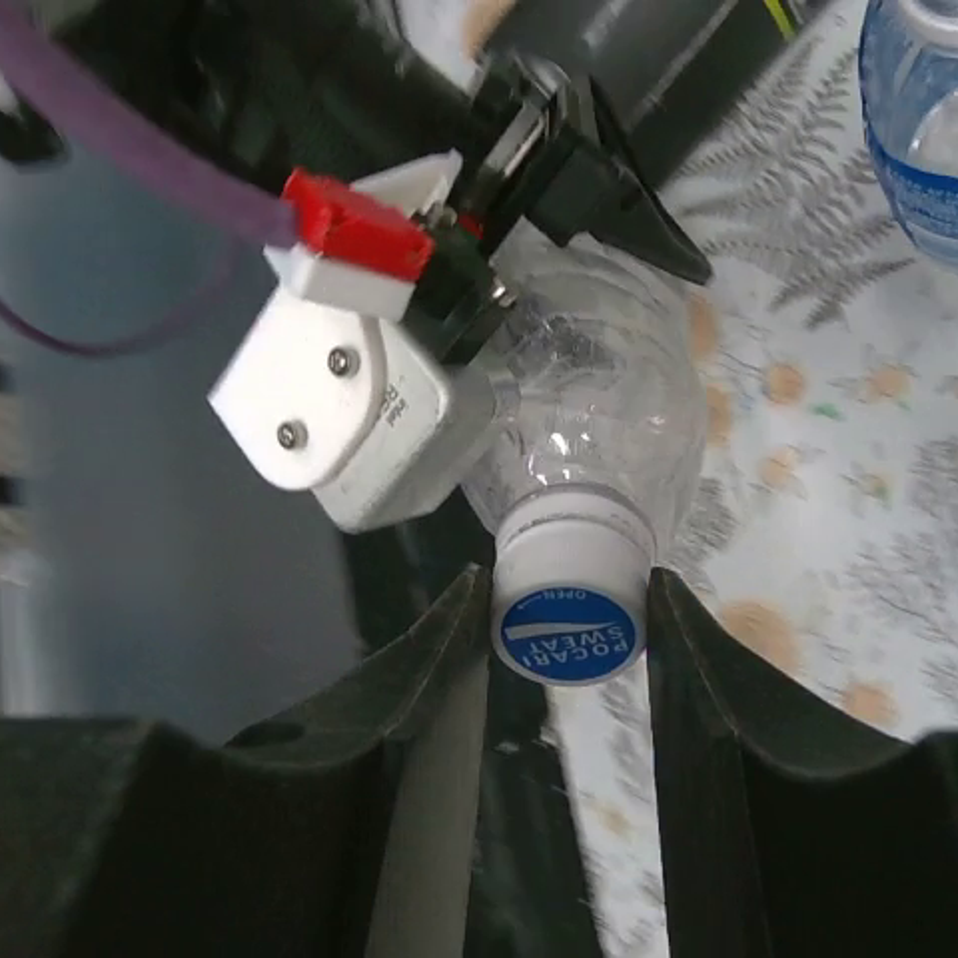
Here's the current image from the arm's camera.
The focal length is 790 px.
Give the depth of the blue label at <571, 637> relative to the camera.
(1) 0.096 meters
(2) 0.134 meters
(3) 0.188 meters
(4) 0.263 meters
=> (2) 0.134 meters
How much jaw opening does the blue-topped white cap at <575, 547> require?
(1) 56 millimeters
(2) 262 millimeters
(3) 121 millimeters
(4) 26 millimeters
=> (4) 26 millimeters
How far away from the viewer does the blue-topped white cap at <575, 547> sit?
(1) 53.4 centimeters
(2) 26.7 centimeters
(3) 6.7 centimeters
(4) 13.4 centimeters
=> (4) 13.4 centimeters
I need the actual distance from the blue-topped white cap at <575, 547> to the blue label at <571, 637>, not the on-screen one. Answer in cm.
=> 1.5 centimeters
